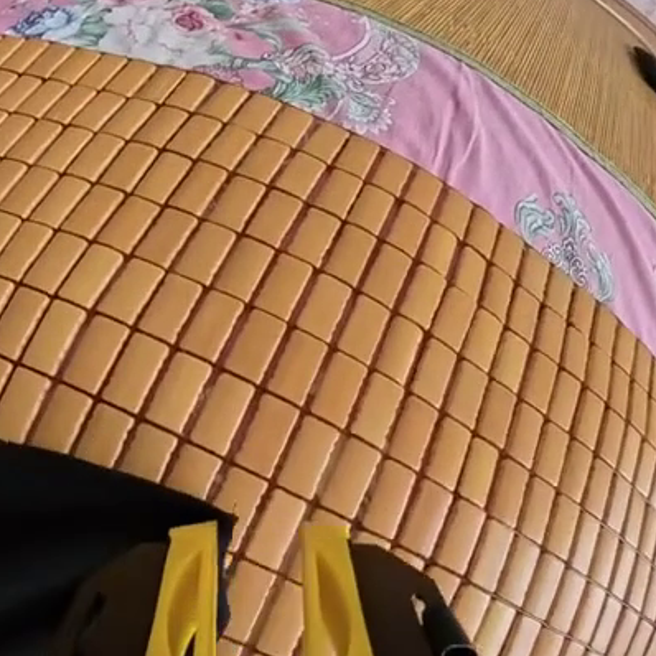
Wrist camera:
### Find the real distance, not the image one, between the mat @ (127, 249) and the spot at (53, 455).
11.6 cm

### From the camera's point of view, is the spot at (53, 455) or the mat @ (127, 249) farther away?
the mat @ (127, 249)

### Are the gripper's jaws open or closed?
Open

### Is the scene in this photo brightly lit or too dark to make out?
The scene is brightly lit and easy to make out.

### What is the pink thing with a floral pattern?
It is a piece of fabric, possibly a bedsheet.

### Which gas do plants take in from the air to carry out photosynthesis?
Plants take in carbon dioxide for photosynthesis.

